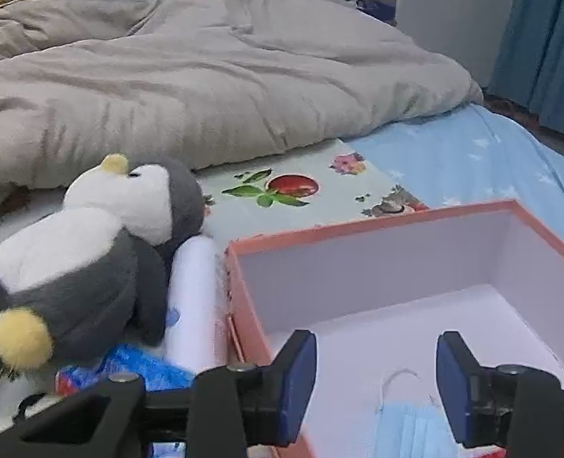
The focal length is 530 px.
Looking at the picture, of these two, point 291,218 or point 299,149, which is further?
point 299,149

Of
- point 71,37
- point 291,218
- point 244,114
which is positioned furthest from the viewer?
point 71,37

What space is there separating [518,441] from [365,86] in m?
0.869

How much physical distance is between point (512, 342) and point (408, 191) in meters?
0.299

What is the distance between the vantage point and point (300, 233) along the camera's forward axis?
18.58 inches

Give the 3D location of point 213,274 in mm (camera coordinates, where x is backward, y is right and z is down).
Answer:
(-523, -68, 44)

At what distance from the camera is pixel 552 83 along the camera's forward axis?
2.120 metres

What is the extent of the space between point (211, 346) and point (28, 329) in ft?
0.511

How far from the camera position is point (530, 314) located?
523mm

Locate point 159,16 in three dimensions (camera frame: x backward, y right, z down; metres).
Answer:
(-1.024, -0.266, -0.430)

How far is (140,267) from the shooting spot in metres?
0.502

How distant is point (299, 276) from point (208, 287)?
8.8 cm

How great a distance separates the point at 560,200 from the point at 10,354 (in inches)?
30.20

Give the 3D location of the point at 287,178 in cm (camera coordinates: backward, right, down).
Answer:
(-75.6, 0.8, -7.1)

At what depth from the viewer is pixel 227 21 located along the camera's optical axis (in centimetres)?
106.1

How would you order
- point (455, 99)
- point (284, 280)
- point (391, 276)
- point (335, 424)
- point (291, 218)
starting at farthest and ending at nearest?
point (455, 99)
point (291, 218)
point (391, 276)
point (284, 280)
point (335, 424)

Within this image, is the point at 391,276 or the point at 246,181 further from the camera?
the point at 246,181

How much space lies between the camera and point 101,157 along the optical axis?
0.657m

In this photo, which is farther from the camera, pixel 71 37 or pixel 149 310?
pixel 71 37

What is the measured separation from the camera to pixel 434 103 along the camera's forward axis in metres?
0.948

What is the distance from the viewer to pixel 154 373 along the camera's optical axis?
0.407 metres

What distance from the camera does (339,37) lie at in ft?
3.520

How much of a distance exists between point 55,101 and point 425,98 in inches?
25.00
